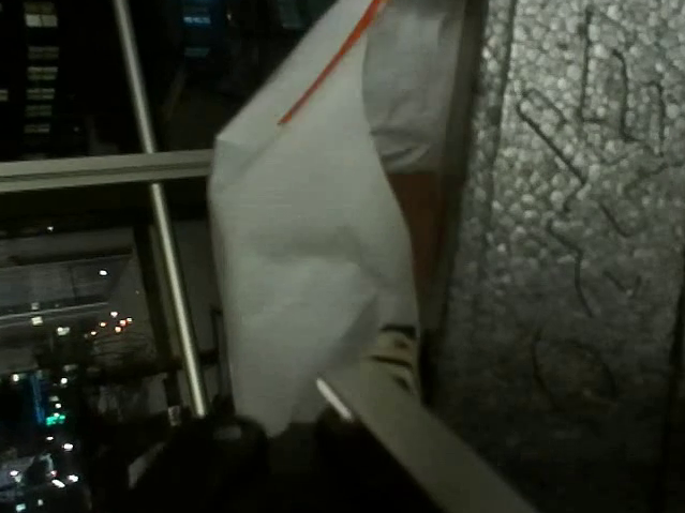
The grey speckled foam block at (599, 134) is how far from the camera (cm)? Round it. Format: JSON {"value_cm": 13}
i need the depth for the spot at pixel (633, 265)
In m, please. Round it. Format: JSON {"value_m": 0.13}
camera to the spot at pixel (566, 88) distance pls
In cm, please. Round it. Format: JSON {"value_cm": 13}
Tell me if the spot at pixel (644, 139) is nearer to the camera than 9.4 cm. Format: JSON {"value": false}
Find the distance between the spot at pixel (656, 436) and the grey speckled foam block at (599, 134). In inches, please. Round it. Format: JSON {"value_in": 2}
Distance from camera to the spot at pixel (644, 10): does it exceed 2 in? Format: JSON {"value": true}
